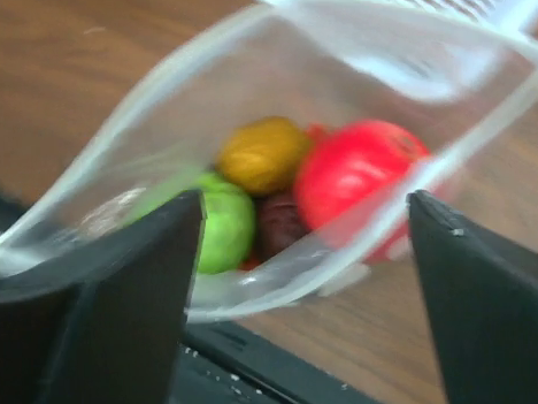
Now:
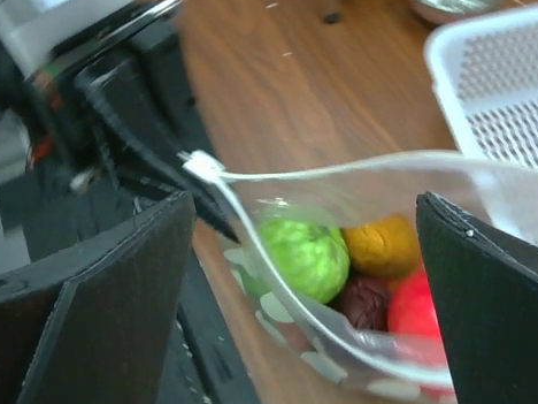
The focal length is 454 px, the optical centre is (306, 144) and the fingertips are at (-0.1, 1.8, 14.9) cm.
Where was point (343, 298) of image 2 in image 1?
[262, 232]
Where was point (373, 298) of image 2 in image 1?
[283, 213]
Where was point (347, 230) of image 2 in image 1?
[223, 170]
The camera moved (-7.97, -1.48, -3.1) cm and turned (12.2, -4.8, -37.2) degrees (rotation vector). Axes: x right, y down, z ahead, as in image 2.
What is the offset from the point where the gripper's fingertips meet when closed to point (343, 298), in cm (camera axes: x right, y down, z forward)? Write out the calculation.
In image 1: (262, 232)
Lens distortion: small
Corrected for the turn = (262, 232) rotated by (-12.2, 4.8, 37.2) degrees = (219, 294)
Disparity in x = 219 - 343 = -124 px
Pixels from centre = 219 - 306 = -87 px
Depth = (focal length * move right - pixels from centre * move ahead) / disparity = (454 * (-7.97) - (-87) * (-3.1)) / (-124) = (-3618.38 - 269.7) / (-124) = -3888.08 / (-124) = 31.4 cm
Right of the camera = (x - centre x) * depth / focal length = (343 - 306) * 31.4 / 454 = 2.6 cm
Down from the camera = (y - centre y) * depth / focal length = (298 - 144) * 31.4 / 454 = 10.7 cm
From the fingertips = (right, down, depth) - fingertips = (2.6, 10.7, 31.4) - (-0.1, 1.8, 14.9) = (2.7, 8.9, 16.5) cm
Would closing now pinch that exact spot? no
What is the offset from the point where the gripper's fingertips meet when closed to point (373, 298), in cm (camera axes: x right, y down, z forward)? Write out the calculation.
In image 1: (283, 213)
Lens distortion: small
Corrected for the turn = (283, 213) rotated by (-12.2, 4.8, 37.2) degrees = (248, 291)
Disparity in x = 248 - 373 = -125 px
Pixels from centre = 248 - 306 = -58 px
Depth = (focal length * move right - pixels from centre * move ahead) / disparity = (454 * (-7.97) - (-58) * (-3.1)) / (-125) = (-3618.38 - 179.8) / (-125) = -3798.18 / (-125) = 30.4 cm
Right of the camera = (x - centre x) * depth / focal length = (373 - 306) * 30.4 / 454 = 4.5 cm
Down from the camera = (y - centre y) * depth / focal length = (298 - 144) * 30.4 / 454 = 10.3 cm
From the fingertips = (right, down, depth) - fingertips = (4.5, 10.3, 30.4) - (-0.1, 1.8, 14.9) = (4.6, 8.5, 15.5) cm
Would closing now pinch that exact spot? no
